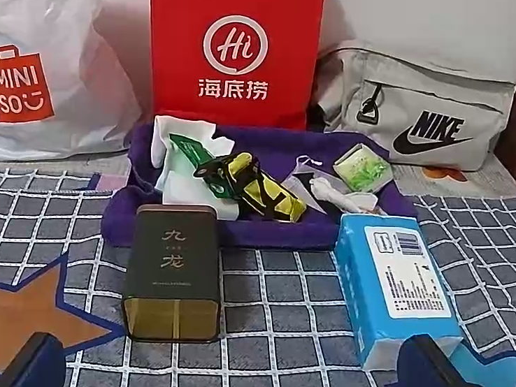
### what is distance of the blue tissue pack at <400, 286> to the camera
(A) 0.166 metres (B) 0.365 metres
B

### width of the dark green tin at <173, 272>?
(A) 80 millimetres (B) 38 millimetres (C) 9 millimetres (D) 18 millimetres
A

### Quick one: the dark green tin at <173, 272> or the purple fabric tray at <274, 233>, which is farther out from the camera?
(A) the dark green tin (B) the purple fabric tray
B

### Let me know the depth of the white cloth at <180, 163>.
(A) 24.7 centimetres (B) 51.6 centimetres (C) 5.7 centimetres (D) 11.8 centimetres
B

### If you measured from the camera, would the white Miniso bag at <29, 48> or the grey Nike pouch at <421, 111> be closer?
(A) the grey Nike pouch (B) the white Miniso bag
B

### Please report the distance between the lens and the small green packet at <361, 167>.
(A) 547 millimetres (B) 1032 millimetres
A

